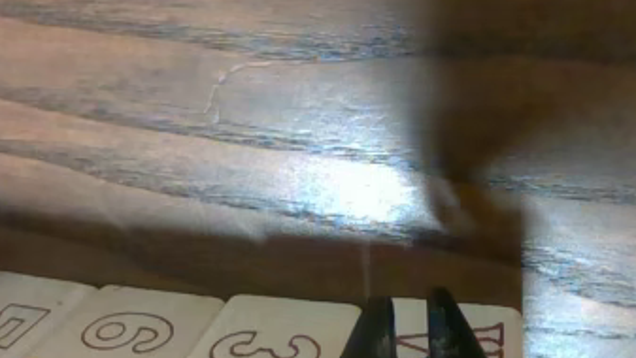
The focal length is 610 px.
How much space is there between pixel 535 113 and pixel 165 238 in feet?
0.262

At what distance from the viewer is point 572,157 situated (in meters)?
0.102

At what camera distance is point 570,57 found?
9.6cm

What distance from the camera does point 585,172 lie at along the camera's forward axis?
10.3 cm

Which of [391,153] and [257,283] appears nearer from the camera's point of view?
[391,153]

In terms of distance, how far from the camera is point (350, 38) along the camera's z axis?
105mm

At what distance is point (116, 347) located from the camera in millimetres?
123

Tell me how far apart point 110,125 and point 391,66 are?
0.059 meters

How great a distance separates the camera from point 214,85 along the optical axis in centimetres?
11.7

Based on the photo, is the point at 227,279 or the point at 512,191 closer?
the point at 512,191

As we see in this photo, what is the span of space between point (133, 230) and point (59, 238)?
0.73 inches

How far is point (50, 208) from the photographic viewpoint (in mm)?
140

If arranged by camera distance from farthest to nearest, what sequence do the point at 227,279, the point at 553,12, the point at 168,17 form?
the point at 227,279 → the point at 168,17 → the point at 553,12

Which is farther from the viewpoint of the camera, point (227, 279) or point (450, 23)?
point (227, 279)

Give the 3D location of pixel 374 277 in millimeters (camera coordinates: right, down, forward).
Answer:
(12, 19, 124)

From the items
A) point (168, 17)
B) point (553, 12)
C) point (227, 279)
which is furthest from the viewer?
point (227, 279)

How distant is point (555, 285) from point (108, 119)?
0.304ft

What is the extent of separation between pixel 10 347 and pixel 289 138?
66 millimetres

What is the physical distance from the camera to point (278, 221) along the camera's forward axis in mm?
125

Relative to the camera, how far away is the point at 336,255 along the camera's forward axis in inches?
4.89

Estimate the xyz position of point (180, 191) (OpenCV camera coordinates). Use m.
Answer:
(-0.027, 0.002, 0.129)

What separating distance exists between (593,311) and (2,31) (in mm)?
126

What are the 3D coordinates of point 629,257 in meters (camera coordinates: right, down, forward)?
(0.056, 0.014, 0.107)
